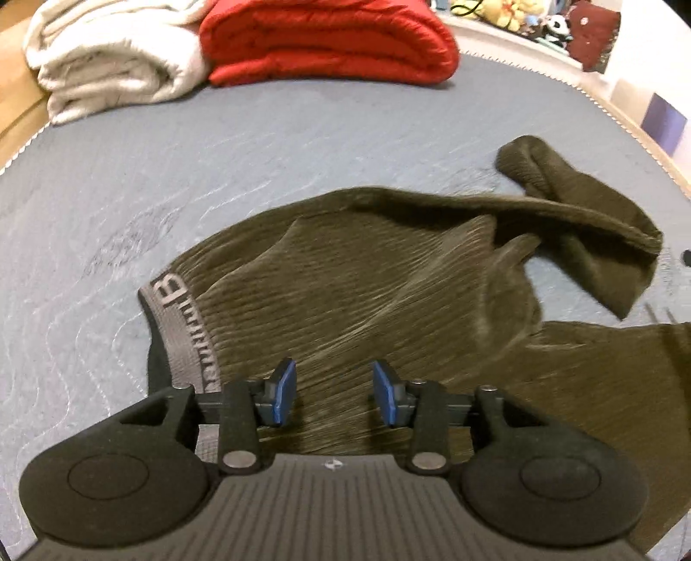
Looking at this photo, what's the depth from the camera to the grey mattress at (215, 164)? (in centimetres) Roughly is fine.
Roughly 42 centimetres.
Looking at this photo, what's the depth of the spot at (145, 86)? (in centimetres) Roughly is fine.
Roughly 55 centimetres.
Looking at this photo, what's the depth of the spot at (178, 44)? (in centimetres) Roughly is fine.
Roughly 48 centimetres.
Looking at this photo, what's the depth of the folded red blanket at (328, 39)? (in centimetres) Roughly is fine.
Roughly 54 centimetres.
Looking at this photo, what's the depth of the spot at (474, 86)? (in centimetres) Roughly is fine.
Roughly 71 centimetres.
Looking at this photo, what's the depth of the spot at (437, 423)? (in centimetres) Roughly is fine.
Roughly 8 centimetres.
